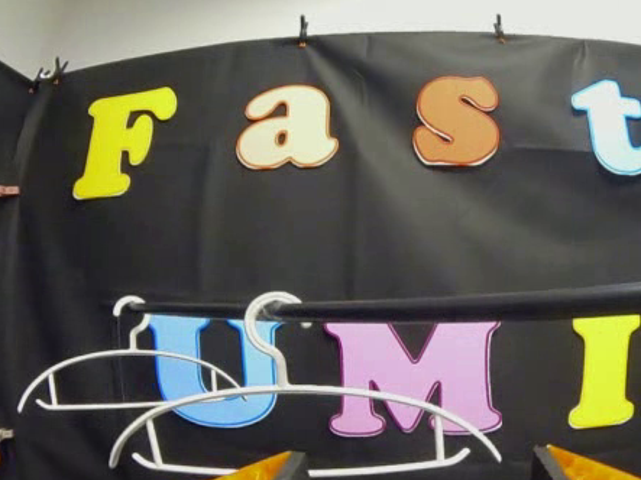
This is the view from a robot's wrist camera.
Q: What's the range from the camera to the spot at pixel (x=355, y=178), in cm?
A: approximately 97.9 cm
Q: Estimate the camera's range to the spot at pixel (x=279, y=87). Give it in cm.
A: approximately 105.9 cm
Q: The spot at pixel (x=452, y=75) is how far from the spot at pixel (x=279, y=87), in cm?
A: approximately 41.4 cm
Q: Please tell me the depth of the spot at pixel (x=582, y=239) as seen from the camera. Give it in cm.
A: approximately 88.3 cm
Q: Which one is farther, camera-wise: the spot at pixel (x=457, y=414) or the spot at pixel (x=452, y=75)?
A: the spot at pixel (x=452, y=75)
